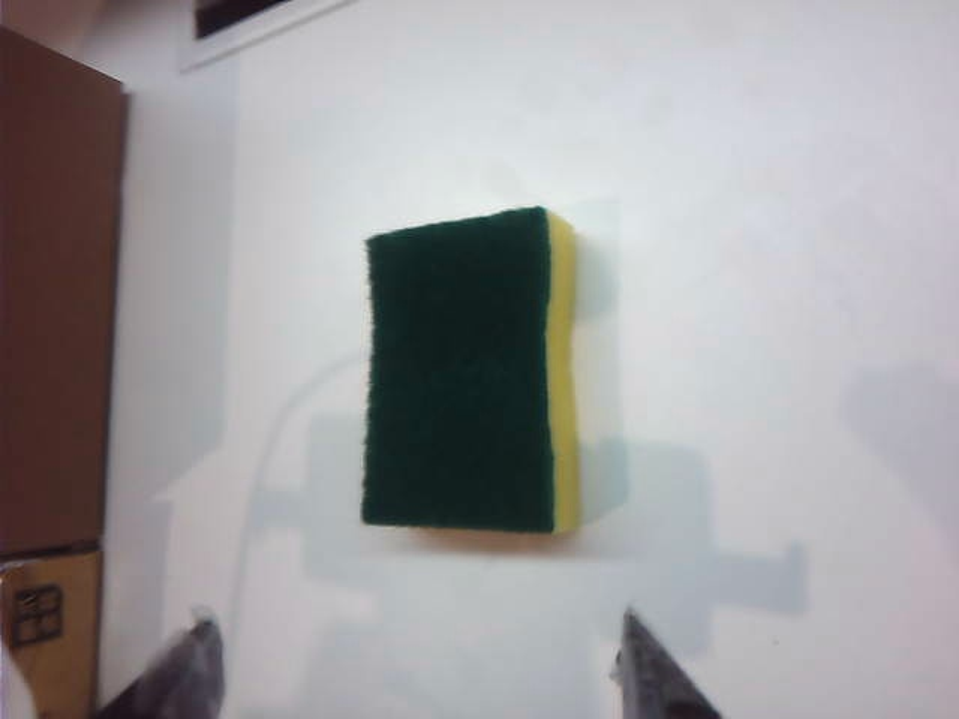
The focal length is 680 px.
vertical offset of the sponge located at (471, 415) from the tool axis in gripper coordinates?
down 2.1 in

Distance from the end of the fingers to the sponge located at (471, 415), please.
approx. 5.2 in

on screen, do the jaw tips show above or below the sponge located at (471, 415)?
below

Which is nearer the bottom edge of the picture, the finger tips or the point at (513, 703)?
the point at (513, 703)

